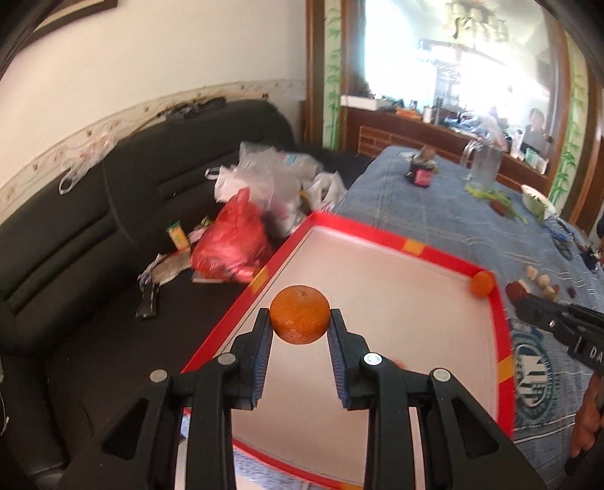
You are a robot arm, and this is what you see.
The true width of the small orange fruit at (298,312) is 0.029 m.
By my estimate, the small orange fruit at (298,312) is 0.105 m from the camera.
